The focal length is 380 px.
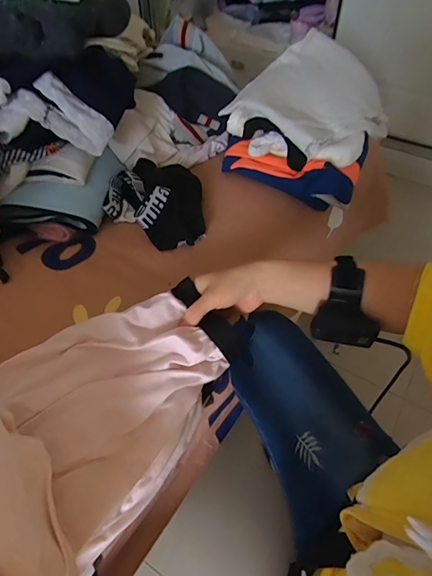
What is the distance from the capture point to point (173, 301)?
0.46 m

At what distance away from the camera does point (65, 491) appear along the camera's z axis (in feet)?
1.21

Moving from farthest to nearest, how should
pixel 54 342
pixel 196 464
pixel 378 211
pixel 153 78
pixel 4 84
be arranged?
pixel 378 211
pixel 153 78
pixel 196 464
pixel 4 84
pixel 54 342

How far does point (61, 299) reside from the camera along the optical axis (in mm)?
517

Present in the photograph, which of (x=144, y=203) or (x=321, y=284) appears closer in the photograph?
(x=321, y=284)

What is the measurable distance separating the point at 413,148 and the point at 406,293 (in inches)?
51.89

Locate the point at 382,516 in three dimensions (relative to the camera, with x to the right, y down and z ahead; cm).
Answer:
(11.0, 15.1, 25.1)

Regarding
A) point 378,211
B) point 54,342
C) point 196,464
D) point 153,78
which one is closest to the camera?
point 54,342

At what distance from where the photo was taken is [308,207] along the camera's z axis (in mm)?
697

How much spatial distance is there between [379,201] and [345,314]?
61.5 centimetres

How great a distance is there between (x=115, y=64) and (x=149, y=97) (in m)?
0.11

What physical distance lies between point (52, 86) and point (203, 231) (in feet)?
0.98

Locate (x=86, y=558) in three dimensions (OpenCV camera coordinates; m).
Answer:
(-0.136, 0.285, 0.401)

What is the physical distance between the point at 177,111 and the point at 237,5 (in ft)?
3.78

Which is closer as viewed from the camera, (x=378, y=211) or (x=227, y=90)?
(x=227, y=90)

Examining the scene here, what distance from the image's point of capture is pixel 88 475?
390mm

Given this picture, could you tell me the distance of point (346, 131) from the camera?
67.2 centimetres

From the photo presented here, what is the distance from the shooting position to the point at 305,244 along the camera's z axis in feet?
2.43

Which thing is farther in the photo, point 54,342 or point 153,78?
point 153,78

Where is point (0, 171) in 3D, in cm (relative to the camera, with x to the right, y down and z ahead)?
(-31.6, -17.1, 55.7)

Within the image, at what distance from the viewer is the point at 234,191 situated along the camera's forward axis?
0.64 m

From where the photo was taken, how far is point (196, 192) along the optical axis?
2.015ft

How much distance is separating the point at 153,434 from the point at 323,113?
572mm
